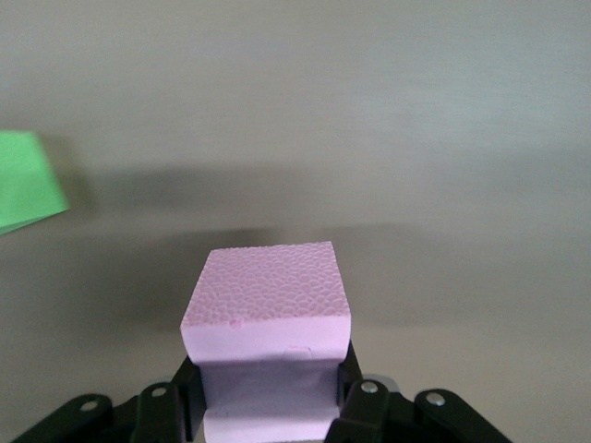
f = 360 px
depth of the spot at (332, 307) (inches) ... 5.0
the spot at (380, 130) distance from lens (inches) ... 9.6
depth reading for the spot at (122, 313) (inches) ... 11.2
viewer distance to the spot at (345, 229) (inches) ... 10.2
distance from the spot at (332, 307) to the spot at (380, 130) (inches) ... 6.1
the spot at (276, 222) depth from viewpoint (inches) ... 10.3
